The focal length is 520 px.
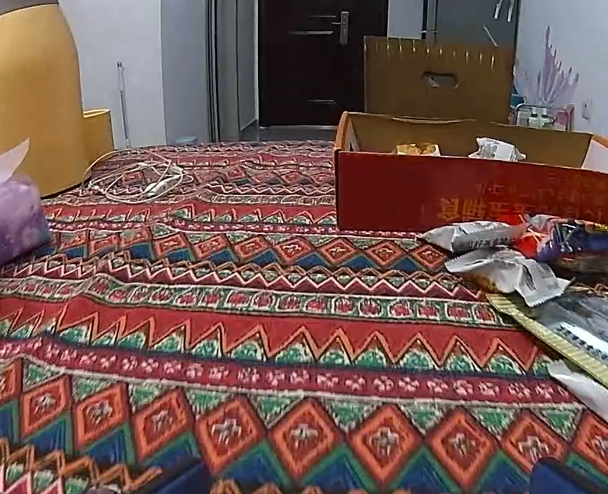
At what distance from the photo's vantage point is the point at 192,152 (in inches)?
29.78

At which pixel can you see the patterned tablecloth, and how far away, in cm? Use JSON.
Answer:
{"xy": [235, 358], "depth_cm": 28.0}

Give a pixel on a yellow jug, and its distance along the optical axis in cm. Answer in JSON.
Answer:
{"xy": [29, 79], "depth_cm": 55.1}

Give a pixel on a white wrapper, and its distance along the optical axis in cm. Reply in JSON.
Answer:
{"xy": [508, 271], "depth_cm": 32.0}

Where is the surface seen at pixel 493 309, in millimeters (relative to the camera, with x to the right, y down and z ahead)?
(122, 38, 320)

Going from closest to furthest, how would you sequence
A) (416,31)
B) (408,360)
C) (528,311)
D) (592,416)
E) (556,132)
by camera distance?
(592,416) → (408,360) → (528,311) → (556,132) → (416,31)

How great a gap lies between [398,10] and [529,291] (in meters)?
4.71

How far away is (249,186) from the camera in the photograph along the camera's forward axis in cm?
57.4

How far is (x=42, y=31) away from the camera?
1.799ft

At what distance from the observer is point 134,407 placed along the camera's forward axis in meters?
0.24

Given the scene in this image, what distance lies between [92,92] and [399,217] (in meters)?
2.79

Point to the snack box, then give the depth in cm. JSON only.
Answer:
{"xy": [504, 198], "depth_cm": 41.8}

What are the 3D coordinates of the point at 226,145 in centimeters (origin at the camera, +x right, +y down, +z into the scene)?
(-11.9, -15.6, 78.5)

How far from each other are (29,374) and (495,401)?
257 mm

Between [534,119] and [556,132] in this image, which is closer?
[556,132]

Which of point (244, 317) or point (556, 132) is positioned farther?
point (556, 132)

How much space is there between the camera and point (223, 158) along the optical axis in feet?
2.31

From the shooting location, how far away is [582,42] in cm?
180.4

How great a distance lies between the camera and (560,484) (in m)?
0.10

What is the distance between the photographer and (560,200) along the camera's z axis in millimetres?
412

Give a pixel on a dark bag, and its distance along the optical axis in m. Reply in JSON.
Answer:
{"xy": [599, 240], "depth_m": 0.339}

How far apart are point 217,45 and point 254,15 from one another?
3.156 feet
